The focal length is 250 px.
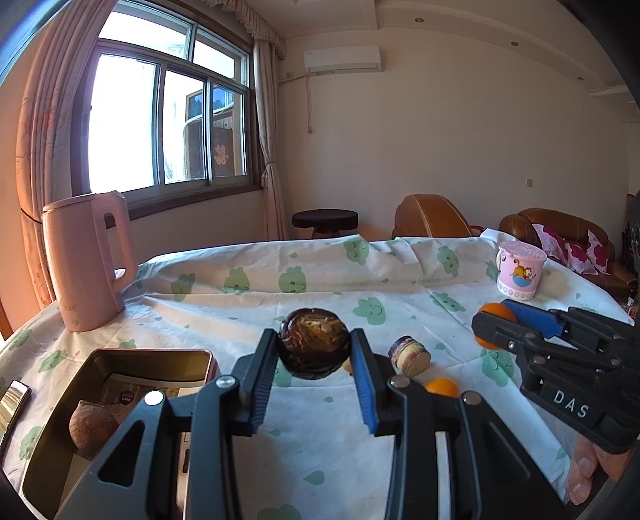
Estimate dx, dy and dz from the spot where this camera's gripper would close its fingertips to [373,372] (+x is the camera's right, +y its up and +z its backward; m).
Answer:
(0.022, -0.002, 0.048)

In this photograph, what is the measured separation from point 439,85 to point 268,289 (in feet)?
8.837

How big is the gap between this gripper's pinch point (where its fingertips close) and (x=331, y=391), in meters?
0.101

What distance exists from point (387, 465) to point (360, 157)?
2.496 meters

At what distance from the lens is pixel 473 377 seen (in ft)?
0.625

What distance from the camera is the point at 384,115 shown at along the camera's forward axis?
1982 millimetres

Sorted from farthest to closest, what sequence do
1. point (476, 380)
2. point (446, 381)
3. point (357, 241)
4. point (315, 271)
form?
point (357, 241) > point (315, 271) > point (476, 380) > point (446, 381)

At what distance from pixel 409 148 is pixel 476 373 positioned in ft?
7.936

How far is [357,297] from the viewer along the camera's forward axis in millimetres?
360

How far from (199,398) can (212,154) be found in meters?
1.939

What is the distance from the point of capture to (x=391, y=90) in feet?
6.052

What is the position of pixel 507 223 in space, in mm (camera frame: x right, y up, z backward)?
(1965, 506, -1862)

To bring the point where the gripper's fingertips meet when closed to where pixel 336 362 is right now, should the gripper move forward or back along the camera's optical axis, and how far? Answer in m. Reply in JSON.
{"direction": "back", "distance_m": 0.023}

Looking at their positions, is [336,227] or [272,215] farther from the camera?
[272,215]

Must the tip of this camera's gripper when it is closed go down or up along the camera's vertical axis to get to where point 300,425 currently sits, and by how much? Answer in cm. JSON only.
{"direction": "down", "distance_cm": 8.5}

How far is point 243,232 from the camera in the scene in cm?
201.5

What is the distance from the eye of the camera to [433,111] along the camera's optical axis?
182.3 cm

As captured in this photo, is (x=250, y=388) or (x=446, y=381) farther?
(x=446, y=381)

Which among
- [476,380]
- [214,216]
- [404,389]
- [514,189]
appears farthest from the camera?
[514,189]

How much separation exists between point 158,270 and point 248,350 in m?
0.258

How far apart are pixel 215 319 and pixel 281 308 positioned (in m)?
0.093

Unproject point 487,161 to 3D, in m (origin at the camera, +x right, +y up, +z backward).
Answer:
(1.799, 1.156, -1.841)

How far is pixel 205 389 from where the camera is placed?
0.231ft

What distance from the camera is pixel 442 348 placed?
239mm

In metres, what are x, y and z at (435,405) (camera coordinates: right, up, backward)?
(0.042, -0.045, -0.067)

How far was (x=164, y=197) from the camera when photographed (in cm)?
120.3

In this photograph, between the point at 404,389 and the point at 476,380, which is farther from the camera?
the point at 476,380
